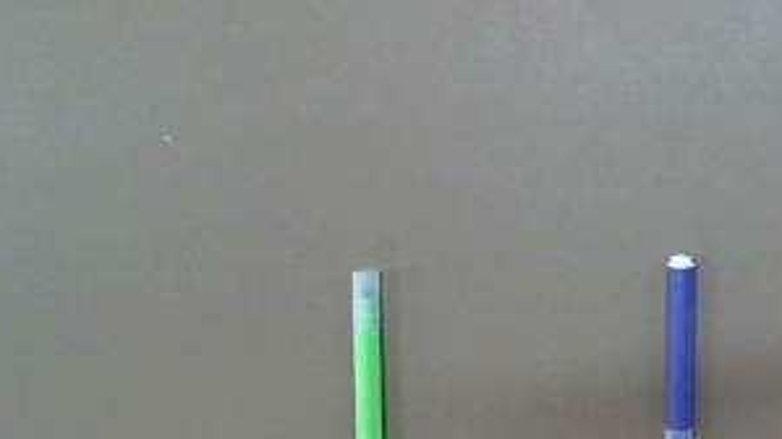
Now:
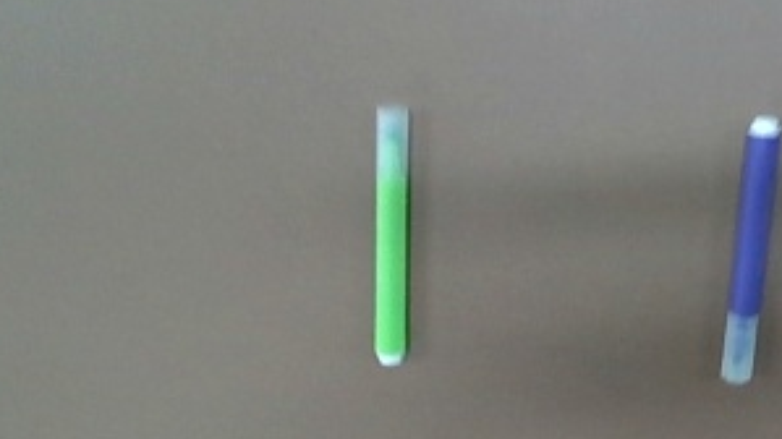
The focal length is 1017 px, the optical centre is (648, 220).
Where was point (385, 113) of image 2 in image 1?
[359, 276]
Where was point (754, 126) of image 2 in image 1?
[672, 261]
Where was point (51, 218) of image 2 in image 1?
[74, 387]
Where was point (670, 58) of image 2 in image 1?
[597, 210]
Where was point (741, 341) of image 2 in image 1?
out of view
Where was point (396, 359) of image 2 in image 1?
out of view
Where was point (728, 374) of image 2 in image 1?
out of view
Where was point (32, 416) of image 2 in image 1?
out of view
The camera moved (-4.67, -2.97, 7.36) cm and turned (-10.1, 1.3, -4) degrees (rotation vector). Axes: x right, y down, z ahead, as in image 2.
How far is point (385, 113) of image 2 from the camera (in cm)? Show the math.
Same point in image 1: (359, 276)
Lens distortion: small
Corrected for the turn = (359, 276) rotated by (10.1, -1.3, 4) degrees = (335, 74)
Disparity in x = 335 - 385 = -50 px
Pixels from centre = 335 - 648 = -313 px
Depth = (focal length * move right - pixels from centre * move ahead) / disparity = (1017 * (-4.67) - (-313) * 7.36) / (-50) = (-4749.39 - (-2303.68)) / (-50) = -2445.71 / (-50) = 48.9 cm
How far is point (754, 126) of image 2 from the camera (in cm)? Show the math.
Same point in image 1: (672, 261)
Lens distortion: small
Corrected for the turn = (672, 261) rotated by (10.1, -1.3, 4) degrees = (652, 82)
Disparity in x = 652 - 754 = -102 px
Pixels from centre = 652 - 648 = 4 px
Depth = (focal length * move right - pixels from centre * move ahead) / disparity = (1017 * (-4.67) - 4 * 7.36) / (-102) = (-4749.39 - 29.44) / (-102) = -4778.83 / (-102) = 46.9 cm
